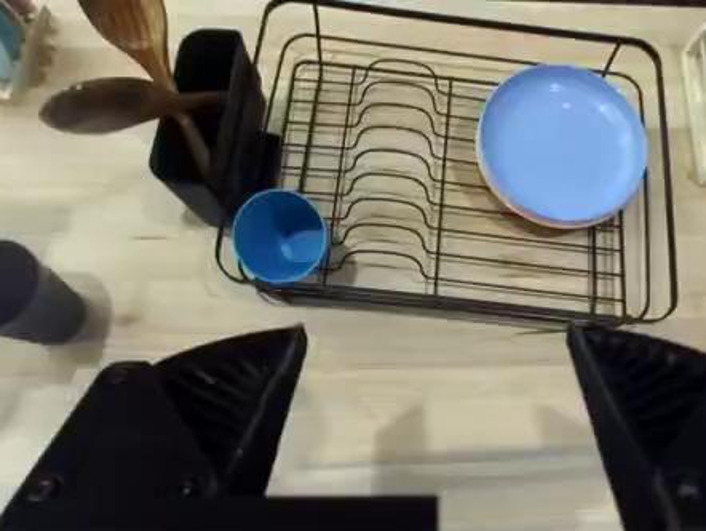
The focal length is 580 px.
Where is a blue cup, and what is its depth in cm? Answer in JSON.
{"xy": [281, 240], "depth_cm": 56.3}
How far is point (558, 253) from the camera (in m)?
0.62
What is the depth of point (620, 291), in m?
0.61
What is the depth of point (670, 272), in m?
0.57
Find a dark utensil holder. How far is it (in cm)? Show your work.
Location: (214, 69)
Edge pixels: (192, 32), (219, 223)
Span in the image = √((219 - 192)² + (223 - 32)²) = 193 px
True span ≈ 16.8 cm
Depth = focal length × true span / span in the image = 580 × 16.8 / 193 = 50.5 cm
